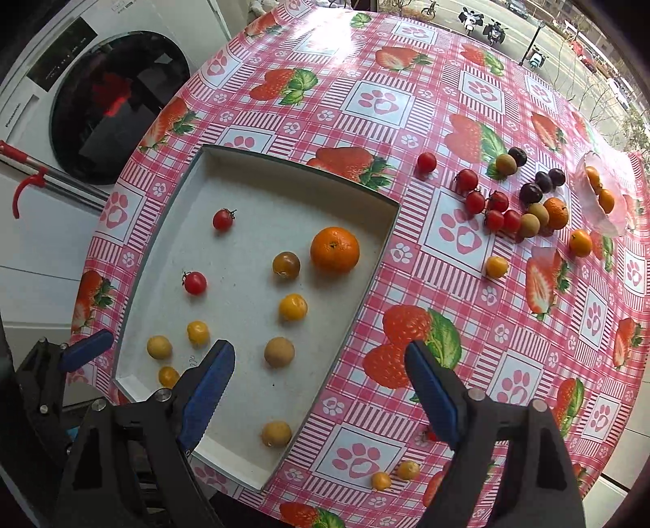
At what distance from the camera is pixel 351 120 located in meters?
0.237

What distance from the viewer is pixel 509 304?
0.637 feet

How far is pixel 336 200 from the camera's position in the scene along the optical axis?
0.218m

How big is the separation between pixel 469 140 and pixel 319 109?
0.178 m

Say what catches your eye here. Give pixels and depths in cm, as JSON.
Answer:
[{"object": "brownish tomato", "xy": [286, 264], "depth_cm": 20.2}]

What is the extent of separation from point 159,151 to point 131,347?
0.241 m

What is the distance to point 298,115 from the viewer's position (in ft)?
0.806

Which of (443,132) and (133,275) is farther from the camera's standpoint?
(133,275)

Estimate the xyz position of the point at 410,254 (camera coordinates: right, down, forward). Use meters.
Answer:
(0.082, -0.020, 0.213)

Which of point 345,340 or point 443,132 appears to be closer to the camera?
point 345,340

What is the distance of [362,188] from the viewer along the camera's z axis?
0.622 ft

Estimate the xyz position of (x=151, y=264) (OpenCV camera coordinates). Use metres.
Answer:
(-0.177, -0.014, 0.222)

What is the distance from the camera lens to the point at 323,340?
209mm

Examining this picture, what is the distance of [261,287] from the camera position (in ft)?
0.724

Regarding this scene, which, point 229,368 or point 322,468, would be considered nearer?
point 229,368

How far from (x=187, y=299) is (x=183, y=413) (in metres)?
0.189

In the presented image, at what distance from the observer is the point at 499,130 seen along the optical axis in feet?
0.705

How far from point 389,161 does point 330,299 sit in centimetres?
14.9
